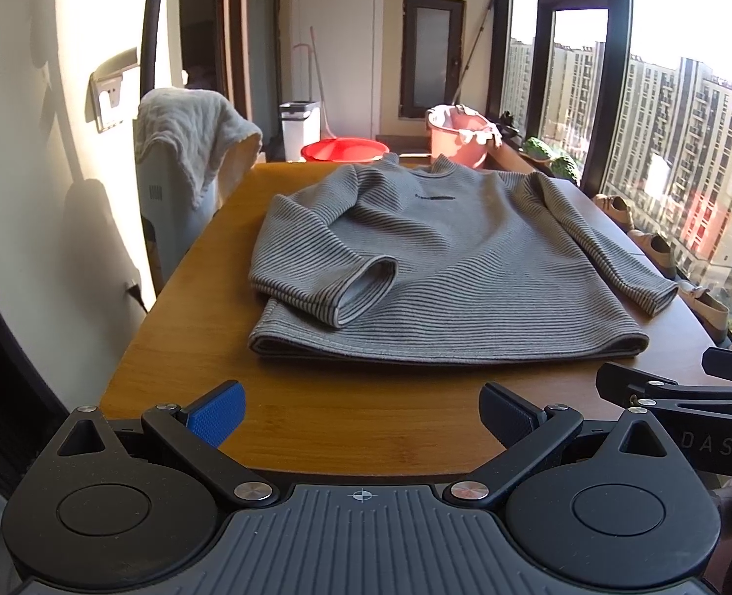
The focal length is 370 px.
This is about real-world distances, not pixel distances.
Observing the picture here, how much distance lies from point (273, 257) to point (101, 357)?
19.30 inches

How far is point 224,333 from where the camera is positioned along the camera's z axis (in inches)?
10.83

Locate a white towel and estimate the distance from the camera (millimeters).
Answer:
(187, 133), 409 millimeters

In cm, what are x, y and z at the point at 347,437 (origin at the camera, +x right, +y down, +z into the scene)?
(-1.1, 8.4, 21.0)

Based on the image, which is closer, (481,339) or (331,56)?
(481,339)

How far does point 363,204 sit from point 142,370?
286mm

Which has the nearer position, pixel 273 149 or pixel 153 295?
pixel 153 295

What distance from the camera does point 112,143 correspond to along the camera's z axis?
536mm

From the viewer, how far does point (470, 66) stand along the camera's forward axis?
2.146 m

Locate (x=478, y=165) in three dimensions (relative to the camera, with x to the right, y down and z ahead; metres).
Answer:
(0.664, -0.775, 2.000)

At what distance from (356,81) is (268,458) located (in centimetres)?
254.6

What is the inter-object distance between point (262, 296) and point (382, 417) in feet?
0.511

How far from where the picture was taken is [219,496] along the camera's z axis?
61 millimetres

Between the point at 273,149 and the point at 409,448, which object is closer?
the point at 409,448

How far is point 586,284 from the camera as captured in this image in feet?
1.066

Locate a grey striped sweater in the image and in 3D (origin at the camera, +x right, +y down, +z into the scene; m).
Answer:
[437,261], at (0.067, -0.034, 0.340)

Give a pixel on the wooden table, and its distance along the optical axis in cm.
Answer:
(310,413), 22.2 cm

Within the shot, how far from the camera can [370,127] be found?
95.59 inches

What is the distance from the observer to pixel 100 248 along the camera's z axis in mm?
547

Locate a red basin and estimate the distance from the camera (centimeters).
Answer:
[345,148], 143.6 centimeters

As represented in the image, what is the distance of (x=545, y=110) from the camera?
1.642 metres
